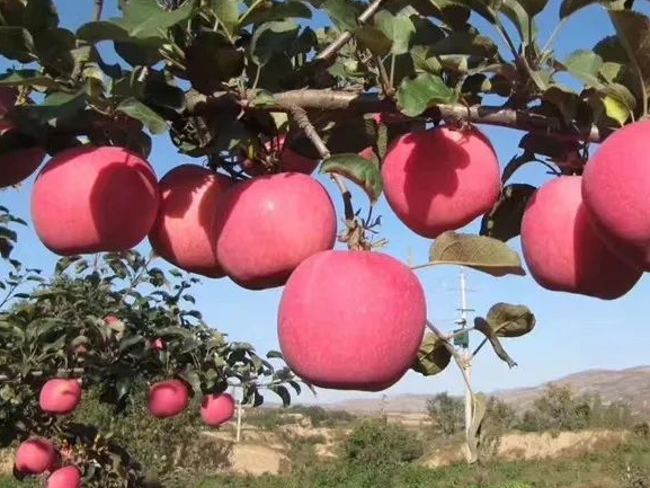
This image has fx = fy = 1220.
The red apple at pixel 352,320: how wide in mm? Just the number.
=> 85
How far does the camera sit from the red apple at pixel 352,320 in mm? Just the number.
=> 690
